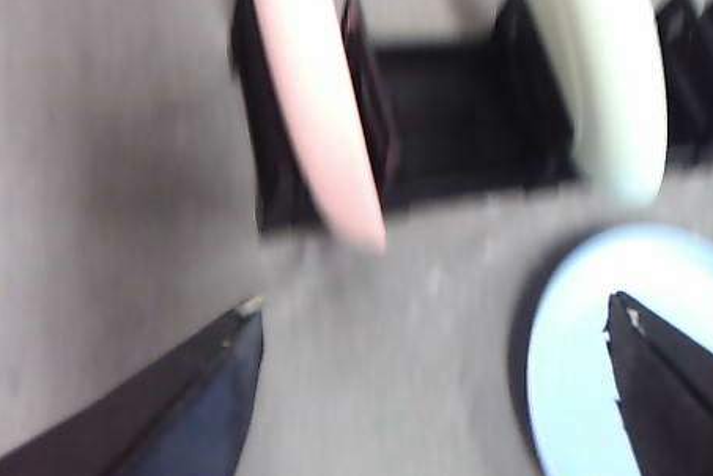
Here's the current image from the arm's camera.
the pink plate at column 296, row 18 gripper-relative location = left 0.05m; up 0.02m; forward 0.16m
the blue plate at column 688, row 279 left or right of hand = right
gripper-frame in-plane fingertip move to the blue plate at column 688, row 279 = right 0.17m; down 0.18m
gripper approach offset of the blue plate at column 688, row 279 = 0.32m
